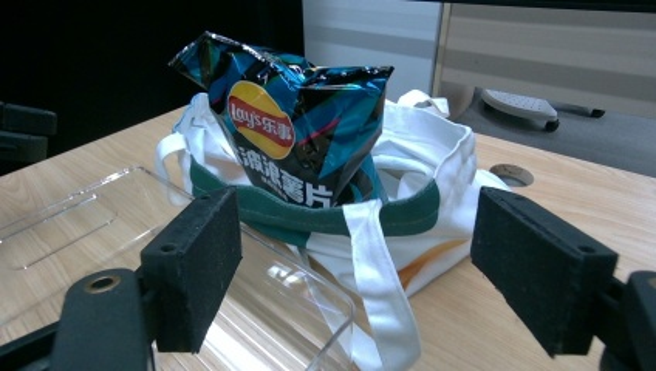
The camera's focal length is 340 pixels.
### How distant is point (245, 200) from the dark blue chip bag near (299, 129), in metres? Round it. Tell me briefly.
About 0.07 metres apart.

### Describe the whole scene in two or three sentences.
A shiny blue and black Lay's packet sits in a white fabric bag with green trim on a light wooden table. A clear plastic tray lies to the left, partly in front of the bag. Black gripper fingers reach in from both sides of the view.

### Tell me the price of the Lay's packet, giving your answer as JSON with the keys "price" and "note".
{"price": null, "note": "The price can't be told from the photo."}

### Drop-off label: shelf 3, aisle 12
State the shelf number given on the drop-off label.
The drop-off label gives shelf 3.

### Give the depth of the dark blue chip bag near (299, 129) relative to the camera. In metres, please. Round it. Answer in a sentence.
It's 0.20 metres away.

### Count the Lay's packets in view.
One packet

